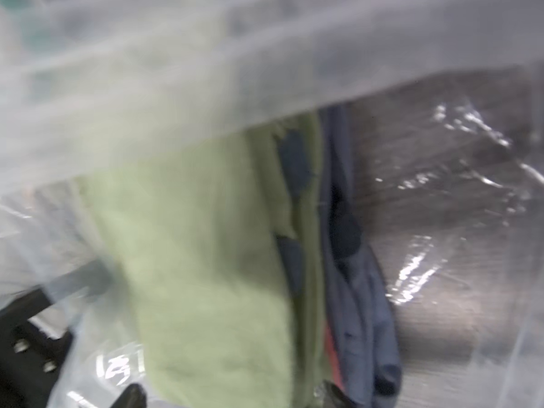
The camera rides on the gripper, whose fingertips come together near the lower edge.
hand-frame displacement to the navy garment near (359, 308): Right 5 centimetres, up 0 centimetres, forward 4 centimetres
